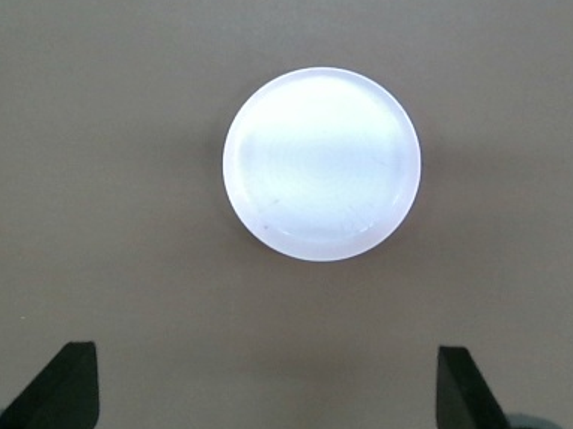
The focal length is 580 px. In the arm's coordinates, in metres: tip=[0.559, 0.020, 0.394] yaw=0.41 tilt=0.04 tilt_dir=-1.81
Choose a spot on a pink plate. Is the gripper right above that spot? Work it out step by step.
Pink plate: pixel (319, 165)
Where the gripper would land: (303, 152)
Offset right in the image ≈ 0.015 m
Offset up in the image ≈ -0.013 m
Image right, in the arm's axes = (cos(yaw), sin(yaw)) = (cos(0.41), sin(0.41)) = (0.917, 0.399)
Image up, in the arm's axes = (-sin(yaw), cos(yaw)) = (-0.399, 0.917)
Move = offset right × image right + offset up × image up = 0.015 × (0.917, 0.399) + (-0.013) × (-0.399, 0.917) = (0.019, -0.006) m
Goal = tip + move = (0.559, 0.020) + (0.019, -0.006) = (0.578, 0.014) m
Length of the move = √(0.019² + (-0.006)²) = 0.01992 m
Lined up (within 0.02 m)? 0.01992 < 0.02, so yes
